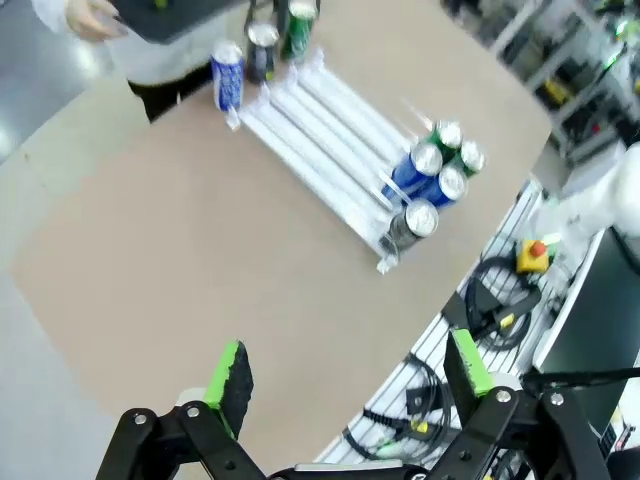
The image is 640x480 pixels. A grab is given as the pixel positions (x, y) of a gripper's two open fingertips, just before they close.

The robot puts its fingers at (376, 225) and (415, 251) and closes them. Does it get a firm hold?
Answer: No

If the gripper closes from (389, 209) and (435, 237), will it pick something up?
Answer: Yes

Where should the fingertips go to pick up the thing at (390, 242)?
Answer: [[394, 210], [430, 238]]

